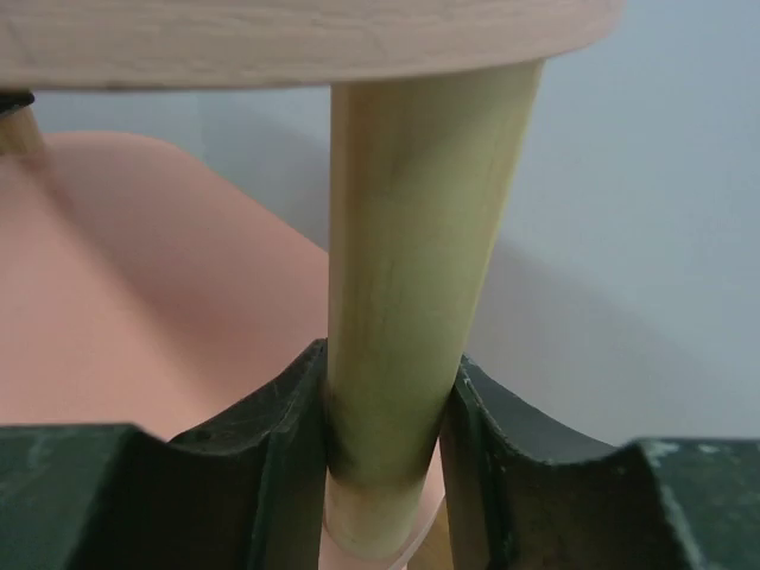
How far to the side of the end effector does the wooden post at (x=19, y=131) lie?
[1] left by 24.8cm [2] right by 24.8cm

1

Would moving the gripper 10cm in its pointing direction leave it still before the wooden post at (x=19, y=131)?
[1] No [2] Yes

2

